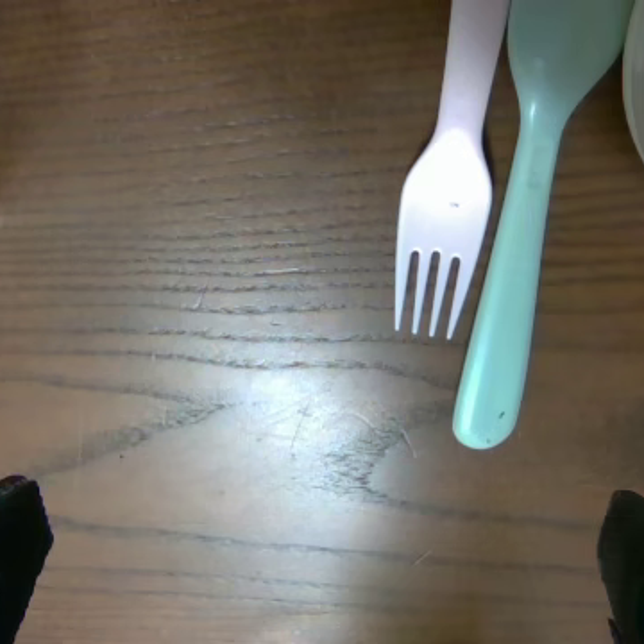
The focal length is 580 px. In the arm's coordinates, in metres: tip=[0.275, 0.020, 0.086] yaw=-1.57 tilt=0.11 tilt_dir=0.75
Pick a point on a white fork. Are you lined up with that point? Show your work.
White fork: at (446, 197)
Spot straight below the gripper: (340, 324)
Offset right in the image: about 0.030 m
Offset up in the image: about 0.042 m
Image right, in the arm's axes = (cos(yaw), sin(yaw)) = (cos(-1.57), sin(-1.57)) = (0.001, -1.000)
Image up, in the arm's axes = (-sin(yaw), cos(yaw)) = (1.000, 0.001)
Move = offset right * image right + offset up * image up = 0.030 * (0.001, -1.000) + 0.042 * (1.000, 0.001) = (0.042, -0.030) m
Target = tip + move = (0.275, 0.020) + (0.042, -0.030) = (0.317, -0.010) m
Length of the move = sqrt(0.042^2 + (-0.030)^2) = 0.052 m
Lined up (within 0.02 m)? 0.052 >= 0.02, so no
